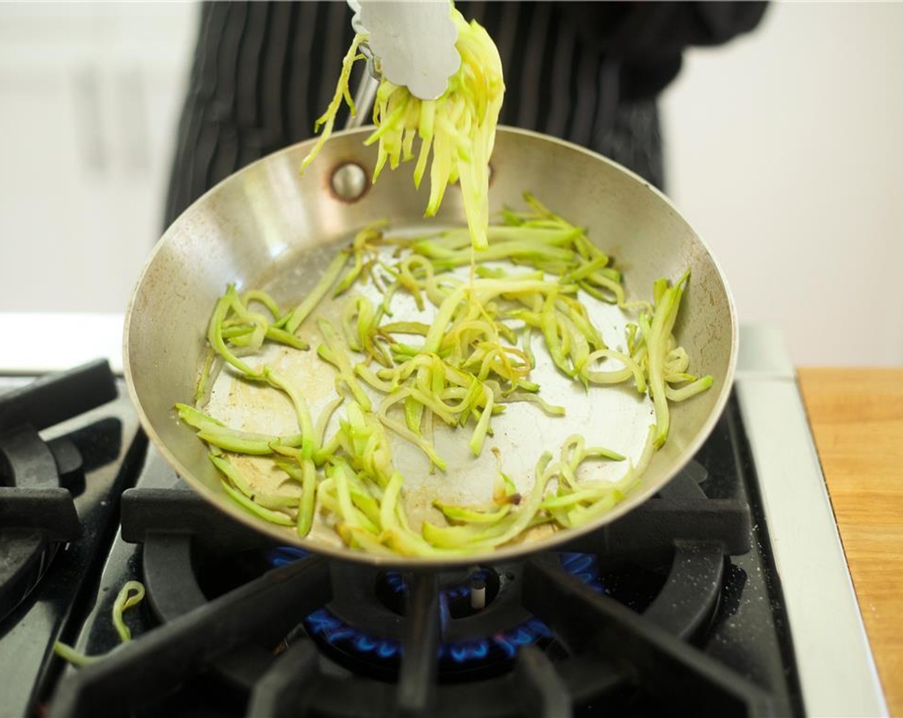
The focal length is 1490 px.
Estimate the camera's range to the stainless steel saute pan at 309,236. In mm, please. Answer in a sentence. The stainless steel saute pan at 309,236 sits 775 mm from the camera.
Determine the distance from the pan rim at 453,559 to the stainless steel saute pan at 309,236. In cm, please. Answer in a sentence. The distance of the pan rim at 453,559 from the stainless steel saute pan at 309,236 is about 28 cm.
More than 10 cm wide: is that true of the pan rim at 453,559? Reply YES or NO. YES
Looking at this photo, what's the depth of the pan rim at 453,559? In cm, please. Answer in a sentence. The pan rim at 453,559 lies at roughly 54 cm from the camera.
